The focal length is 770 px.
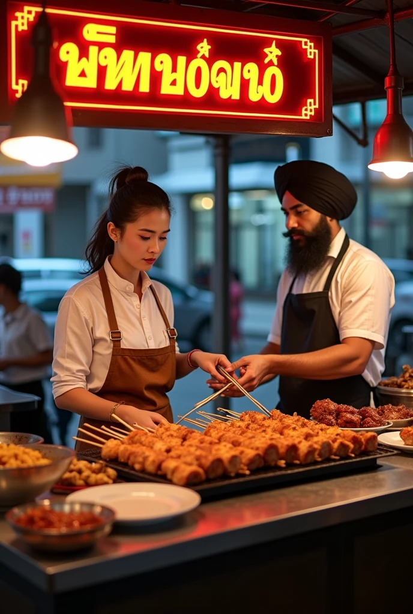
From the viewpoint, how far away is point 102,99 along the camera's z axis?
298cm

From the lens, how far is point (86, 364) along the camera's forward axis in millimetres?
3381

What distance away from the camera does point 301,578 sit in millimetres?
2510

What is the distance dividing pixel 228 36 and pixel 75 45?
668mm

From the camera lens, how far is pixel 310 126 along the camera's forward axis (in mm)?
3402

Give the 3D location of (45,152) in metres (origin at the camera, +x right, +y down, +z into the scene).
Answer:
(-0.53, -0.51, 2.55)

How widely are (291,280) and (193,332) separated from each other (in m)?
11.4

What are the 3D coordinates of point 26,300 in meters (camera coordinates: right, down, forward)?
(-2.95, -0.11, 12.69)

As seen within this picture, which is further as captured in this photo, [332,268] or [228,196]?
[228,196]

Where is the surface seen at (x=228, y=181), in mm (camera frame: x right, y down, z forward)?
(167, -957, 5879)

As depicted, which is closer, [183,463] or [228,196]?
[183,463]

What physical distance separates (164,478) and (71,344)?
3.32ft

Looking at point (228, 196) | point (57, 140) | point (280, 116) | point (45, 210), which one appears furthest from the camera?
point (45, 210)

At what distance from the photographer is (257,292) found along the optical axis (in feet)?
87.7

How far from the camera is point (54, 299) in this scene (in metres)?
12.9

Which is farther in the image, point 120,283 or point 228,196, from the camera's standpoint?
point 228,196

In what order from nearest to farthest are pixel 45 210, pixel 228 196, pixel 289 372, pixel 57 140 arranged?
1. pixel 57 140
2. pixel 289 372
3. pixel 228 196
4. pixel 45 210

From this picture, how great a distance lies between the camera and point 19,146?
8.18 feet

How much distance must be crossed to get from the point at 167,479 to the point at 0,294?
4620 millimetres

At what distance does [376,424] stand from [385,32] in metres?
2.20

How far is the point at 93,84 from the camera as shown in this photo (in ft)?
9.68

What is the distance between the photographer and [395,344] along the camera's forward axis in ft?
47.5

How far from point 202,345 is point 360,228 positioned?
9190mm
